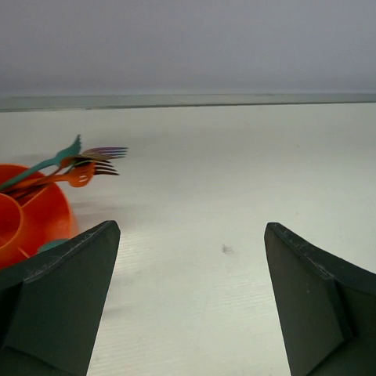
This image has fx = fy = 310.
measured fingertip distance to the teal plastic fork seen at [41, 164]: 25.3 cm
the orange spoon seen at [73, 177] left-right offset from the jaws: 12.4 cm left
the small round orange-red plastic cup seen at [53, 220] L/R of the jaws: left
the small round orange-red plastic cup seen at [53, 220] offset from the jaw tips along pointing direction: 12.1 cm
